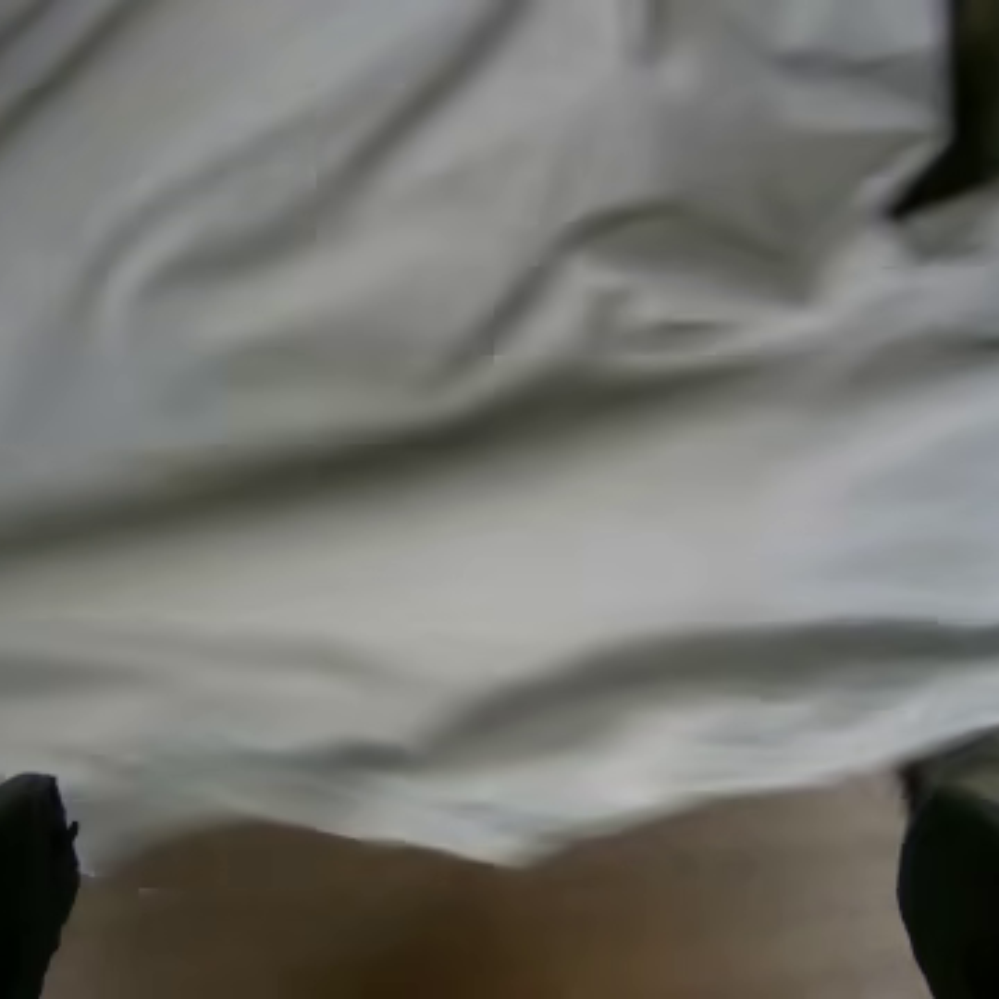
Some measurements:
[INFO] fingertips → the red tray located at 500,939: No red tray visible
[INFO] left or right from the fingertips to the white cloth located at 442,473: Left
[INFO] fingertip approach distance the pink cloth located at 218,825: Not visible
